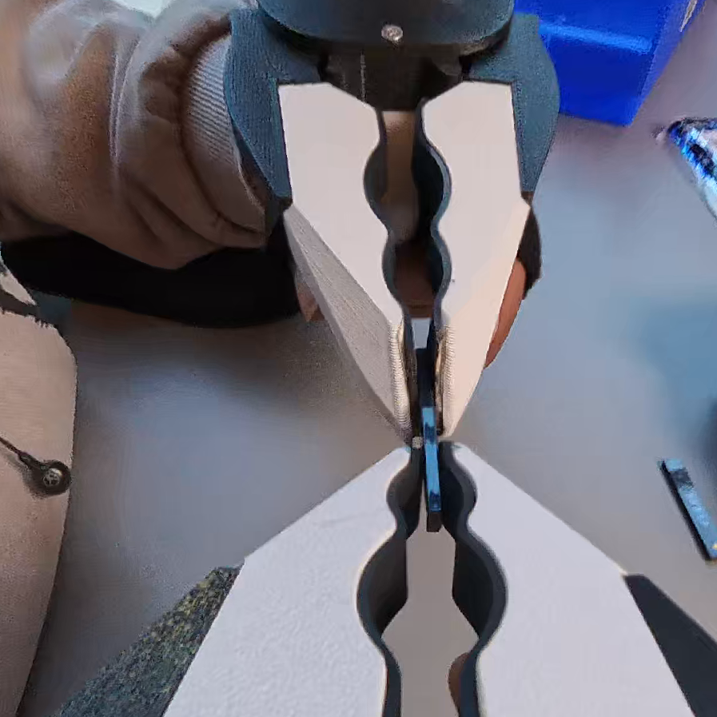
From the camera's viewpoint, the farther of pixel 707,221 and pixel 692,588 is pixel 707,221.
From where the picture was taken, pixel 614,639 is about 0.074 m away.
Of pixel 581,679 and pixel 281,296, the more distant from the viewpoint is pixel 281,296.
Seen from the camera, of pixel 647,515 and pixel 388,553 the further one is pixel 647,515.
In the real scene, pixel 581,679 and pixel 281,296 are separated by 0.288 m, point to point.
